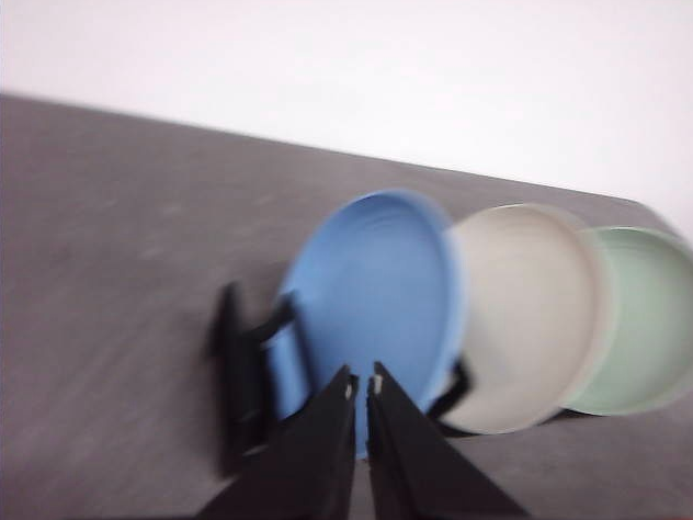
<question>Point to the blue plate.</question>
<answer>(375, 304)</answer>
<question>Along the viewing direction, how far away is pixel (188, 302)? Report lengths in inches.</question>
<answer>18.8 inches</answer>
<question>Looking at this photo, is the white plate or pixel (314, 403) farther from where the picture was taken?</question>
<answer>the white plate</answer>
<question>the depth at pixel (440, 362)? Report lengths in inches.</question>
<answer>12.6 inches</answer>
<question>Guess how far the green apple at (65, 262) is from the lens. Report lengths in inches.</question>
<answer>no green apple visible</answer>
